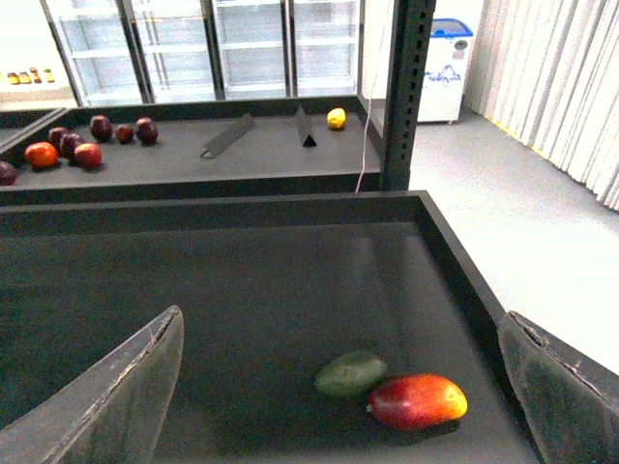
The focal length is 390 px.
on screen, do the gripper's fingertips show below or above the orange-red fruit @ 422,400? Above
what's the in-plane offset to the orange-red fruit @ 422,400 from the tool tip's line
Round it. Right by 13 cm and down by 33 cm
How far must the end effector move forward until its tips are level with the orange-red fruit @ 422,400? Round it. 23 cm
